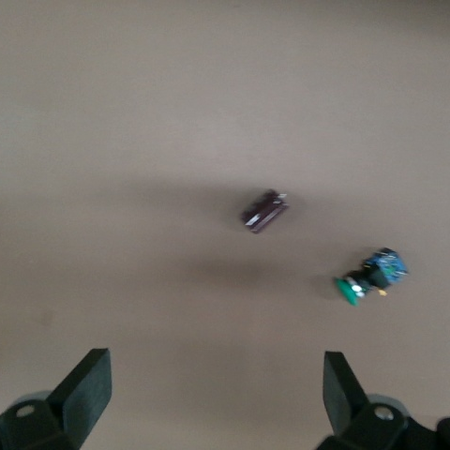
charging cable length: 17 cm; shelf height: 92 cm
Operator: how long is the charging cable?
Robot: 17 cm
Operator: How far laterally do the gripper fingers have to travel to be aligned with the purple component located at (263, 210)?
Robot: 3.6 cm to the right.
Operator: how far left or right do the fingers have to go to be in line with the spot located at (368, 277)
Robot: That's 16.3 cm to the right.
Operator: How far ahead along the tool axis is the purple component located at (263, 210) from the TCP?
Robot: 26.4 cm more.
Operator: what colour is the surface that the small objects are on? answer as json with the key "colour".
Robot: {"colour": "beige"}
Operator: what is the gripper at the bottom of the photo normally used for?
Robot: it's used for grabbing and holding things so they can be moved.
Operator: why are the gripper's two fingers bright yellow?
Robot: they're not, they're black
